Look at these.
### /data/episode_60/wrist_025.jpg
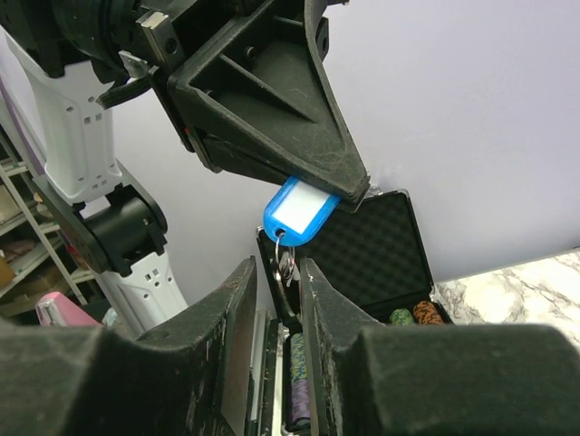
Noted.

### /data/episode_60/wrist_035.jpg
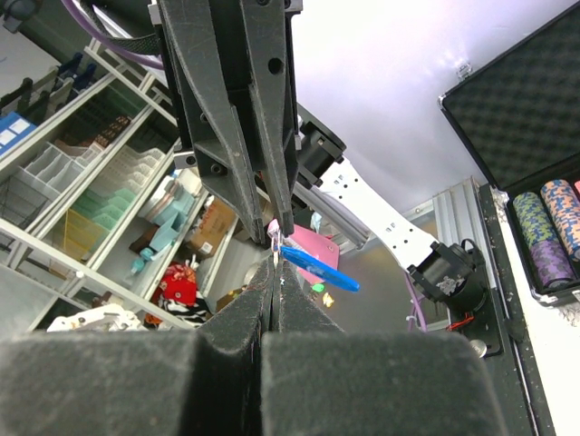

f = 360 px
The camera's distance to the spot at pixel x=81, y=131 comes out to 2206 mm.
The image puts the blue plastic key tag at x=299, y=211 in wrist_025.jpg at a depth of 135 mm.
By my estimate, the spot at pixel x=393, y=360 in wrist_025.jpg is 32 mm from the camera.
